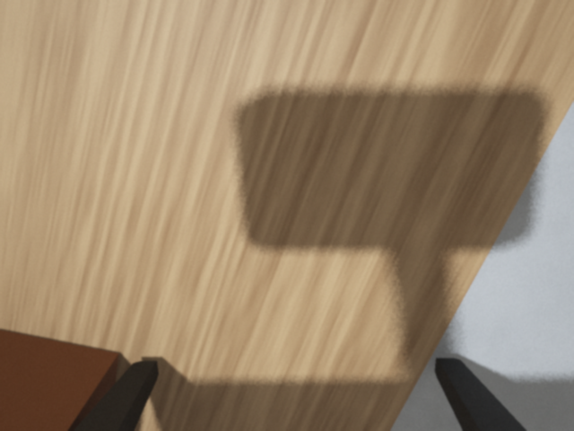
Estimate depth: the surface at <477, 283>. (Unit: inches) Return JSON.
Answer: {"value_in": 4.1}
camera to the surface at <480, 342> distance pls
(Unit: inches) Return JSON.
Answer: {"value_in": 4.4}
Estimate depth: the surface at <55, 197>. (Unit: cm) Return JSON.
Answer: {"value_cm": 9.9}
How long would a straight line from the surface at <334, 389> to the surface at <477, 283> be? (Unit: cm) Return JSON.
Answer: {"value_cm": 5.0}
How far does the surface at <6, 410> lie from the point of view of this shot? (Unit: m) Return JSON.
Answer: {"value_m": 0.088}
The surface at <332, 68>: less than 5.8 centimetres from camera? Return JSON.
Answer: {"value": false}
